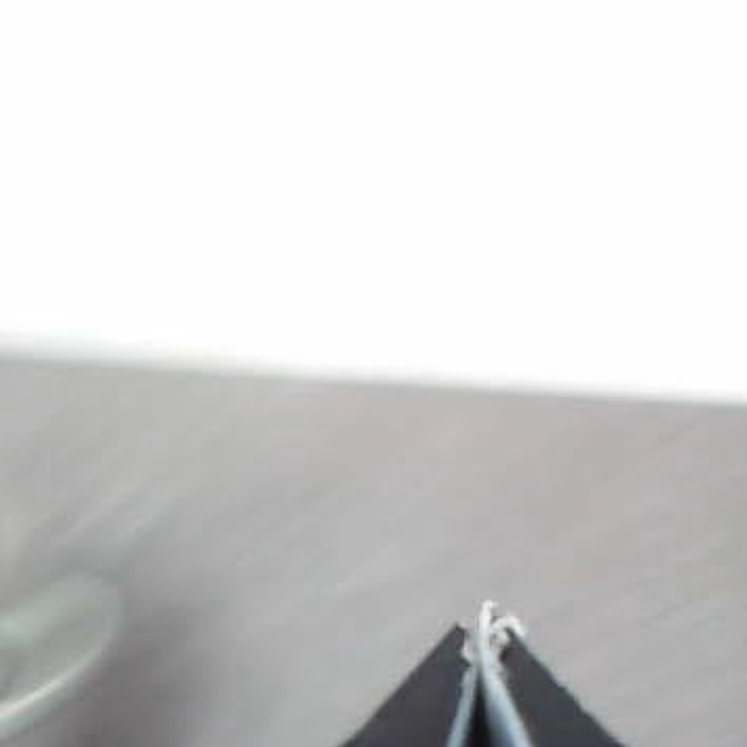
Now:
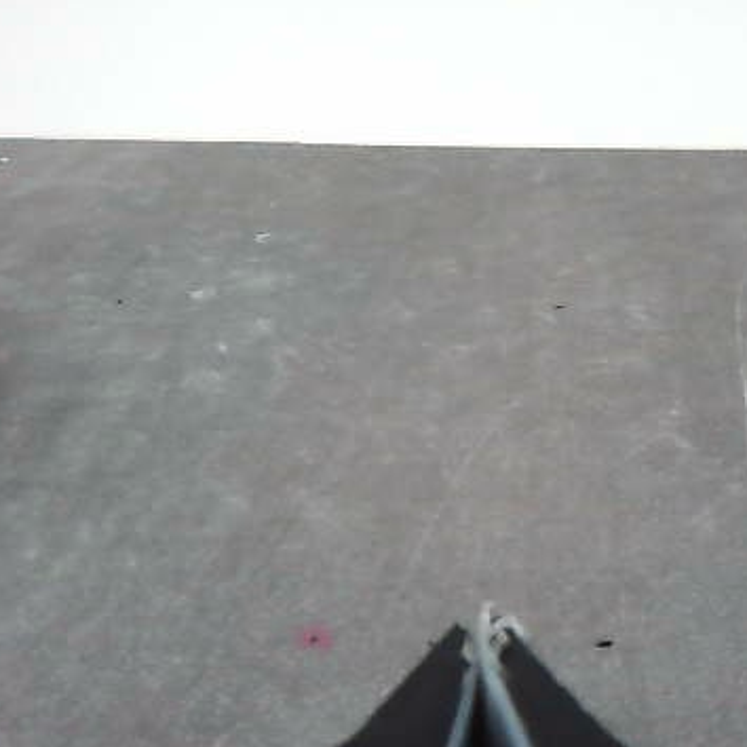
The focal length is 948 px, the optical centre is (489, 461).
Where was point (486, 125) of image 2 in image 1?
[632, 367]
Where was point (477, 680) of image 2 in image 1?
on the gripper
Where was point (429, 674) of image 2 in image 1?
on the gripper
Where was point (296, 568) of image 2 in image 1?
out of view
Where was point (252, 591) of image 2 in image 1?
out of view
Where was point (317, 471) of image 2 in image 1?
out of view
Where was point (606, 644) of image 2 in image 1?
out of view
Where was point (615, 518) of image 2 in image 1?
out of view
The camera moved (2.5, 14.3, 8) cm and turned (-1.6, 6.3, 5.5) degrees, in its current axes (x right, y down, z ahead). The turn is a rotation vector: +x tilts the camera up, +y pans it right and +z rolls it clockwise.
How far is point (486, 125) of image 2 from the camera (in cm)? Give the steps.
Same point in image 1: (632, 367)
Lens distortion: small
With the camera's turn undone = (632, 367) rotated by (1.6, -6.3, -5.5) degrees = (516, 333)
Disparity in y = 333 − 125 = 208 px
Pixels from centre = 333 − 461 = -128 px
Depth = (focal length × move down − pixels from centre × move ahead) / disparity = (948 × 14.3 − (-128) × 8) / 208 = (13556.4 − (-1024)) / 208 = 14580.4 / 208 = 70.1 cm
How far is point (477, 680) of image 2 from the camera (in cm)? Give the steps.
Same point in image 1: it moves with the camera, so can't triangulate
Depth ≈ 11.0 cm
